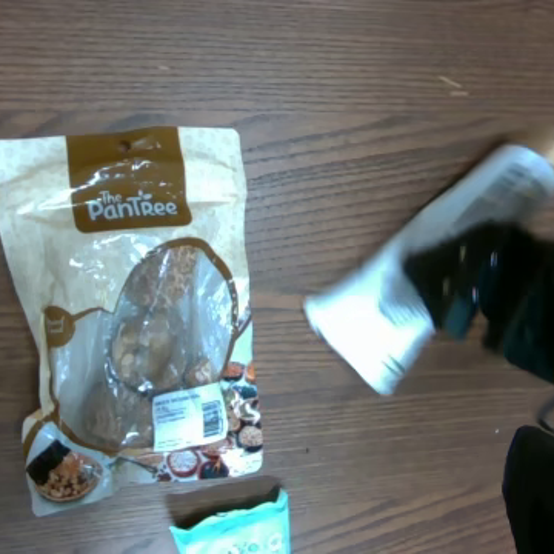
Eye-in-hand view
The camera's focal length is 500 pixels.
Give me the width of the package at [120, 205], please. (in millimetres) It's about 134 mm across.
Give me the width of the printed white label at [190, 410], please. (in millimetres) It's about 46 mm across.
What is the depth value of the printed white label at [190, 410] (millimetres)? About 315 mm from the camera.
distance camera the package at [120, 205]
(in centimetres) Roughly 29.6 cm from the viewpoint.
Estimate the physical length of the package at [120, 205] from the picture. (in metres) I'd guess 0.217 m.
